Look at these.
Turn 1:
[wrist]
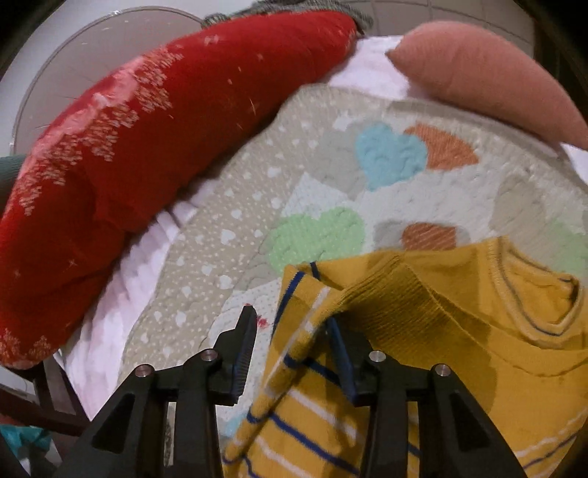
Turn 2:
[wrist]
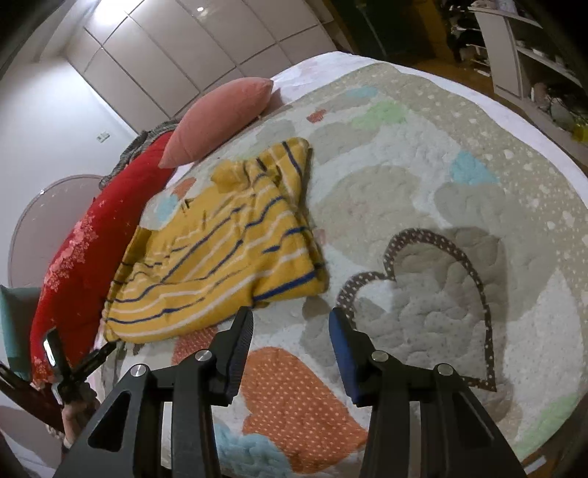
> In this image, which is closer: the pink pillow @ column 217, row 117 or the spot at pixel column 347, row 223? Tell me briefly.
Going with the spot at pixel column 347, row 223.
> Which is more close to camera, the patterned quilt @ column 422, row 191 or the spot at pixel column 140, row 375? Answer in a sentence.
Pretty sure it's the spot at pixel column 140, row 375.
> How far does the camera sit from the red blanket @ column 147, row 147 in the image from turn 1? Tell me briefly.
20.1 centimeters, roughly.
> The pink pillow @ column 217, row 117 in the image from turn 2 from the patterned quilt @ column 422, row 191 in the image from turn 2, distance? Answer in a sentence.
My estimate is 57.2 centimeters.
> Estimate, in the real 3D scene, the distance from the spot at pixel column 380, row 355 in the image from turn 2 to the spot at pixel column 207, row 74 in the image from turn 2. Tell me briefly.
Around 232.7 centimeters, point to point.
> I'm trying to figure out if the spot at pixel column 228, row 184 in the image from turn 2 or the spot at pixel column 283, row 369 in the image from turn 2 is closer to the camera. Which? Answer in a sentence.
The spot at pixel column 283, row 369 in the image from turn 2 sits closer.
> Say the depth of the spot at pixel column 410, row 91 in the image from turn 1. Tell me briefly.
Roughly 29.8 centimeters.
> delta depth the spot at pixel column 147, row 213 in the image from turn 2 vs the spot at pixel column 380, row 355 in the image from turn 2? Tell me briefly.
55.4 centimeters, approximately.
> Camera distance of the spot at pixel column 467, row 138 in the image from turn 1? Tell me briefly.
19.1 centimeters, roughly.
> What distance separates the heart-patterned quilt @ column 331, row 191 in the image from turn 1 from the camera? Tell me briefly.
21.7 centimeters or so.
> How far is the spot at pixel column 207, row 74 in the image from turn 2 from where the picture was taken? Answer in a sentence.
I'd say 148.3 centimeters.
